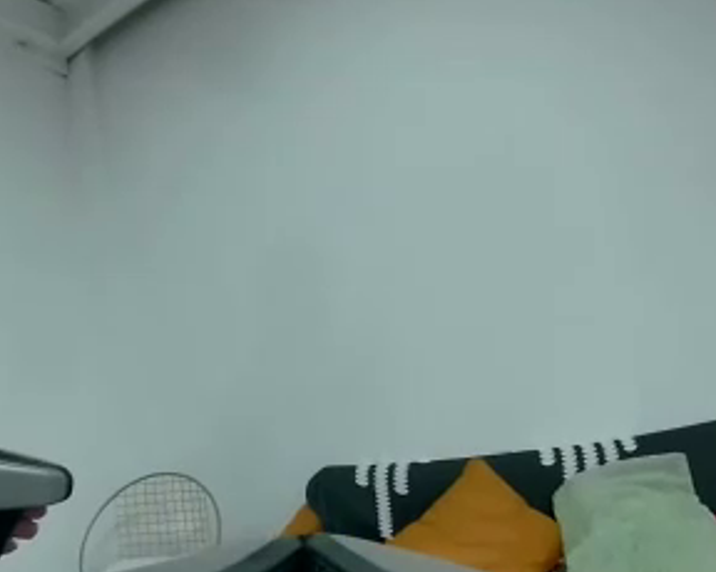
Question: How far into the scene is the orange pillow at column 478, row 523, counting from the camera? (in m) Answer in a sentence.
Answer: The depth of the orange pillow at column 478, row 523 is 0.91 m.

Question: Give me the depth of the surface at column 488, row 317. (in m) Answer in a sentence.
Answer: From where the picture was taken, the surface at column 488, row 317 is about 1.22 m away.

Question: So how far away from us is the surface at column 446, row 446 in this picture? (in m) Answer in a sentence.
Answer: The camera is separated from the surface at column 446, row 446 by 1.24 m.

